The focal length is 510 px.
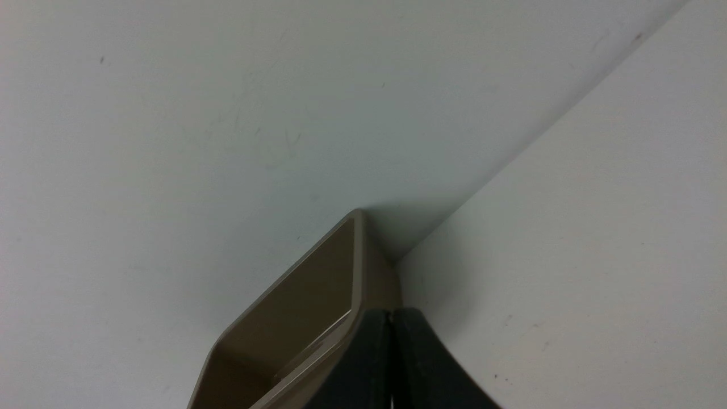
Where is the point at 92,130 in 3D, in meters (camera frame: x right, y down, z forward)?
(-0.308, -0.091, 0.566)

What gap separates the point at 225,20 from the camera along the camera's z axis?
1.686 ft

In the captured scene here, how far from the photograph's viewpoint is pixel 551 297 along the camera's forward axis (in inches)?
16.18

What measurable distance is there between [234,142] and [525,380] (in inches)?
15.35

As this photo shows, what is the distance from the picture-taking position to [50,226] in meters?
0.624

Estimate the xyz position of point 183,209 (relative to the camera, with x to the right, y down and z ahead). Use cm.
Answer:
(-22.9, -0.5, 61.8)

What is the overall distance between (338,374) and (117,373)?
30.79 inches

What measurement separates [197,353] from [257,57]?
1.410 feet

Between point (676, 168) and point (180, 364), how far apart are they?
2.180 ft

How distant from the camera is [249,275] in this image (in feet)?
2.193

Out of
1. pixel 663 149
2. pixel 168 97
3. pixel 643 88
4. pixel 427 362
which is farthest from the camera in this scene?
pixel 168 97

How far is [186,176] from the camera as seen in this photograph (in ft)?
1.959

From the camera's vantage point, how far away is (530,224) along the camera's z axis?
0.497 meters

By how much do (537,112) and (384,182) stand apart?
0.616 feet

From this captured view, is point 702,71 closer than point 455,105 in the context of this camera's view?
Yes

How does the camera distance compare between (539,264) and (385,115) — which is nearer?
(539,264)

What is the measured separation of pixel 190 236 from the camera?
63.7 cm

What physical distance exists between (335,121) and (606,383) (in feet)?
1.221

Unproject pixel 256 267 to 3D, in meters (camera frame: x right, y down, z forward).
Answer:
(-0.152, 0.069, 0.663)

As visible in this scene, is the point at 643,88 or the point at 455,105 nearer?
the point at 643,88

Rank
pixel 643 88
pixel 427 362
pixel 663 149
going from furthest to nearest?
pixel 643 88
pixel 663 149
pixel 427 362

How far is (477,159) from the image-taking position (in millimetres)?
596

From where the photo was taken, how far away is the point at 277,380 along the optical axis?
702 millimetres
